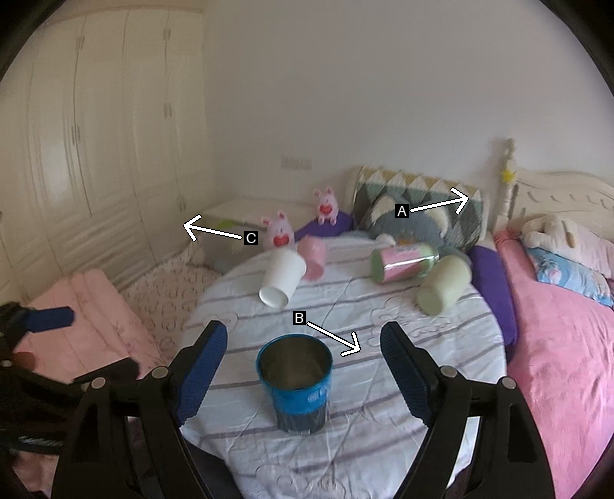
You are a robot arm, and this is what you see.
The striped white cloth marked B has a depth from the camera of 13 inches.
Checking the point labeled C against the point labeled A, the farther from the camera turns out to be the point labeled C.
